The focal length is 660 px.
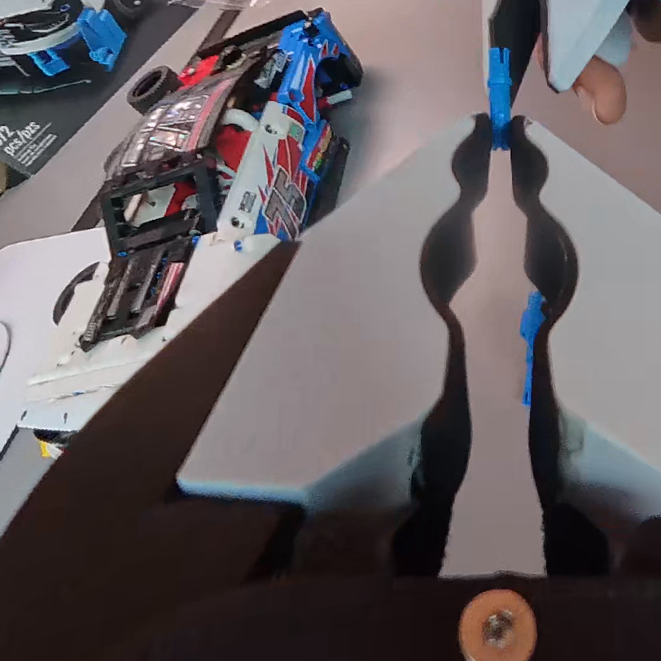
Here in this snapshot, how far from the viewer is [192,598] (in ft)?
0.219

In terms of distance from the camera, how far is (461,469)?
0.235 metres

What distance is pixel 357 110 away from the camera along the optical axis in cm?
40.8

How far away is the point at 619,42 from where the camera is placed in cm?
18.1

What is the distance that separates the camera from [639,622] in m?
0.052

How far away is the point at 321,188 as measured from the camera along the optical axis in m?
0.377

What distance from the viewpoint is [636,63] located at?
11.23 inches

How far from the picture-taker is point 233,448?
0.252 feet

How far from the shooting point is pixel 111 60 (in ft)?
2.072
